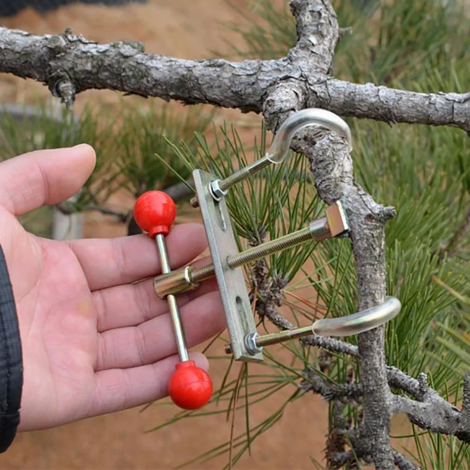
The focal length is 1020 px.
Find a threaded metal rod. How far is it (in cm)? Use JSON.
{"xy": [266, 249], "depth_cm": 49.5}
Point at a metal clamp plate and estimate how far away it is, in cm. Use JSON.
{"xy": [222, 269], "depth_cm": 52.6}
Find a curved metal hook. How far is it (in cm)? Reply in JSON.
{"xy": [302, 123], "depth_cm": 47.1}
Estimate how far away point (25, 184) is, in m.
0.574
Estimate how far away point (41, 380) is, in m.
0.561
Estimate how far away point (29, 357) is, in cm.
56.3
